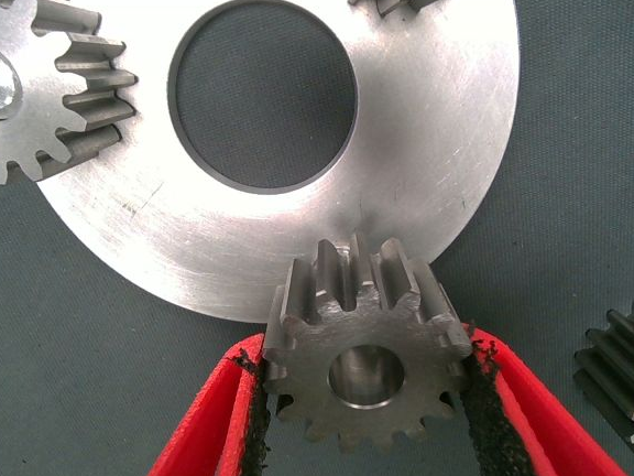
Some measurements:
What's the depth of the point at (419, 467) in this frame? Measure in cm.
Looks like 17.6 cm.

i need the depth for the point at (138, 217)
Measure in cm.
About 12.3 cm from the camera.

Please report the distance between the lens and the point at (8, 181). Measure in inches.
The depth is 3.6 in.

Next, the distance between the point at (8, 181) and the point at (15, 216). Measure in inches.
1.8 in or so.

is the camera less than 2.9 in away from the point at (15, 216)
no

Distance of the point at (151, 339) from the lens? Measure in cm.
The camera is 14.9 cm from the point at (151, 339).

